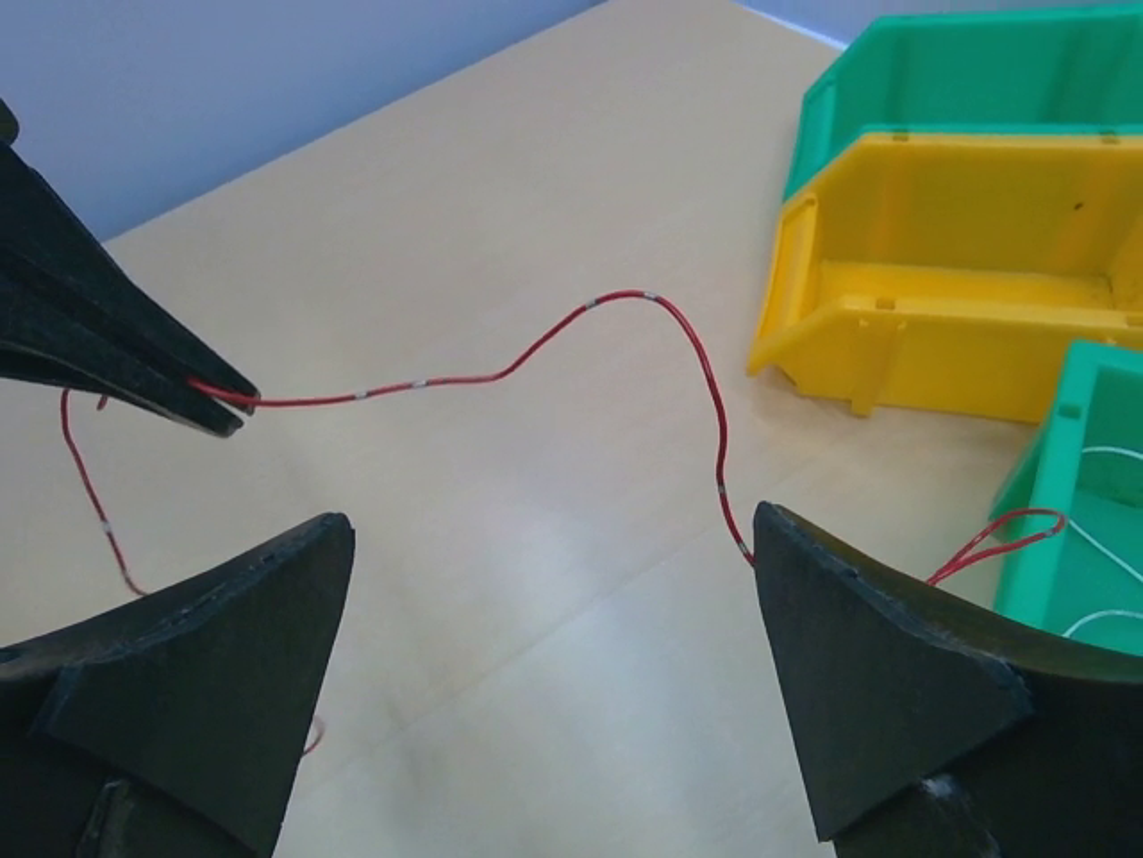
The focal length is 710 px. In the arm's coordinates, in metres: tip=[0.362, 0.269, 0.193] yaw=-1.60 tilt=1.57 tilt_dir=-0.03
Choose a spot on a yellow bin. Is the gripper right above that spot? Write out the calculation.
Yellow bin: at (942, 267)
Spot straight below the gripper: (630, 751)
Offset right in the picture ≈ 0.188 m
Offset up in the picture ≈ 0.236 m
Picture right, in the arm's axes = (cos(yaw), sin(yaw)) = (cos(-1.60), sin(-1.60)) = (-0.029, -1.000)
Picture up, in the arm's axes = (-sin(yaw), cos(yaw)) = (1.000, -0.029)
Move = offset right × picture right + offset up × picture up = 0.188 × (-0.029, -1.000) + 0.236 × (1.000, -0.029) = (0.231, -0.195) m
Target = tip + move = (0.362, 0.269) + (0.231, -0.195) = (0.593, 0.074) m
Distance to move = √(0.231² + (-0.195)²) = 0.302 m
Lined up (within 0.02 m)? 0.302 ≥ 0.02, so no
